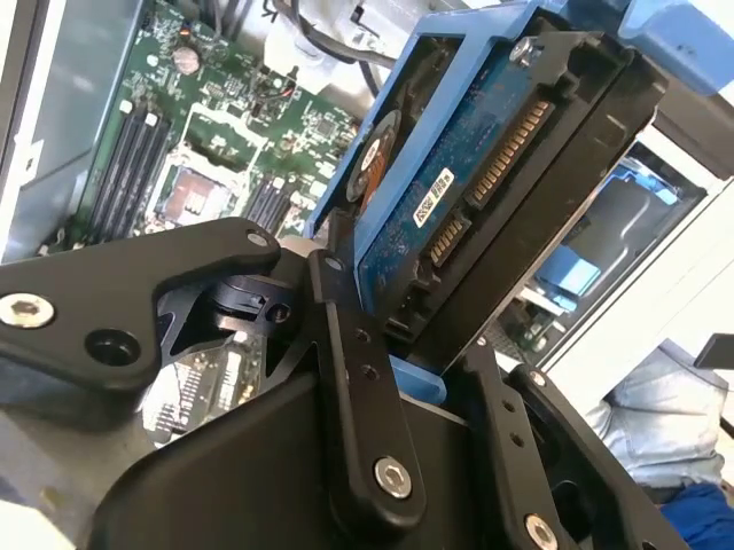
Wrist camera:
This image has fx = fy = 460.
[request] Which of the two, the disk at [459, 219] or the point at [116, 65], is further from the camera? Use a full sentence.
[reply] Of the disk at [459, 219] and the point at [116, 65], the one with the larger depth is the point at [116, 65].
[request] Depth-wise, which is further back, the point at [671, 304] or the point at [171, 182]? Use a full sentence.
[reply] Of the pair the point at [671, 304] and the point at [171, 182], the one farther out is the point at [671, 304].
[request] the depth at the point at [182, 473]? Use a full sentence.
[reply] The point at [182, 473] lies at roughly 6.2 centimeters from the camera.
